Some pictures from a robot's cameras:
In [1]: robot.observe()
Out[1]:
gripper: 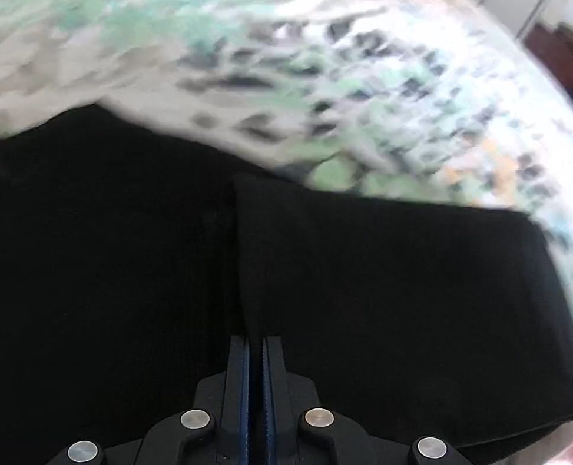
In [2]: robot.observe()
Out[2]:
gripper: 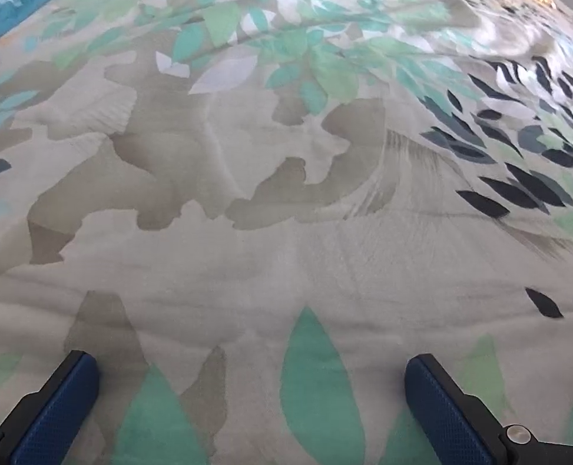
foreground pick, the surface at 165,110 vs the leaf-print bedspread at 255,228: The leaf-print bedspread at 255,228.
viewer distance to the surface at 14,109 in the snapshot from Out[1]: 23.4 cm.
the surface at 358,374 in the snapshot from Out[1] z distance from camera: 18.1 cm.
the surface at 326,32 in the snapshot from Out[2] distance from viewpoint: 25.0 cm.
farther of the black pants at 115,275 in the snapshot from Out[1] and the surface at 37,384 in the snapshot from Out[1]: The black pants at 115,275 in the snapshot from Out[1].
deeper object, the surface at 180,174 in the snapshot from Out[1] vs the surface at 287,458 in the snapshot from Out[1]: The surface at 180,174 in the snapshot from Out[1].
